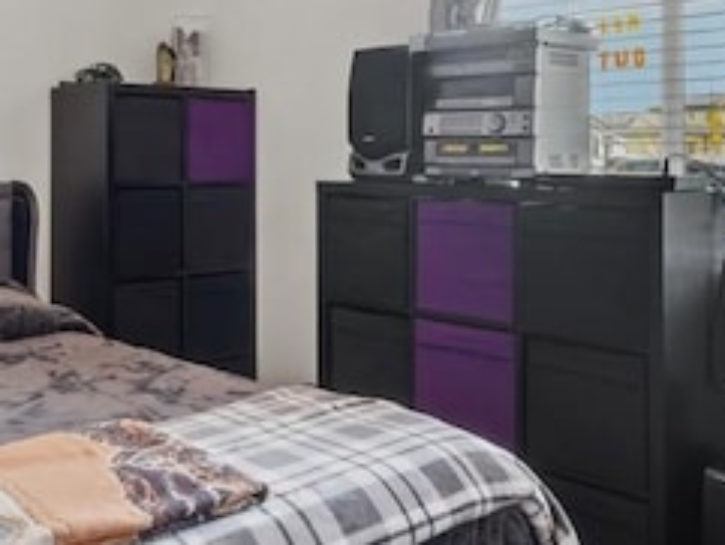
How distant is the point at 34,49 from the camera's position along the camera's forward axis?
12.4 feet

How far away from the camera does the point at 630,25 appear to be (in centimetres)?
329

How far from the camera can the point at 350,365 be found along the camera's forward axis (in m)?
3.42

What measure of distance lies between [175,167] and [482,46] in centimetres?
137

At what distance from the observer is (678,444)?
2823mm

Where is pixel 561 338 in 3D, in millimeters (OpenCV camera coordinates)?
(529, 177, 2921)

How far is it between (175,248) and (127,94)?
66 centimetres

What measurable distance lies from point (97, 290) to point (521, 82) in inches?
69.4

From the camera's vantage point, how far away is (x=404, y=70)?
3.21 metres

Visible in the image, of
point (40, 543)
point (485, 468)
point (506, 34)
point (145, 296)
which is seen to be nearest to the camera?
point (40, 543)

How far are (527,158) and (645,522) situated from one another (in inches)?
40.4

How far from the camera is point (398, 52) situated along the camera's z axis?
3.21m

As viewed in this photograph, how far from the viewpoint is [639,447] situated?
111 inches

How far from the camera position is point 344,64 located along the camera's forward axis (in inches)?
154

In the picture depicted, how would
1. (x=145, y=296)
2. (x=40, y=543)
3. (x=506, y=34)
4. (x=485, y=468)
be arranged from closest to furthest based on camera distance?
1. (x=40, y=543)
2. (x=485, y=468)
3. (x=506, y=34)
4. (x=145, y=296)

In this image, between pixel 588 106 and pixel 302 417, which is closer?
pixel 302 417

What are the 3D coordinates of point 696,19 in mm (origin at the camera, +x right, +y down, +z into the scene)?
(977, -778, 3155)

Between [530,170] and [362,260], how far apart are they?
2.17ft

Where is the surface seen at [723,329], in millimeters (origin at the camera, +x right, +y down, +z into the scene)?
(977, 147, 3027)

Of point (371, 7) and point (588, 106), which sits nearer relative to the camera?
point (588, 106)

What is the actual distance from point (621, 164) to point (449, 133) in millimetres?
566

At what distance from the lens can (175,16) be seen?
4323 mm

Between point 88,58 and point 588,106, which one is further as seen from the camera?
point 88,58
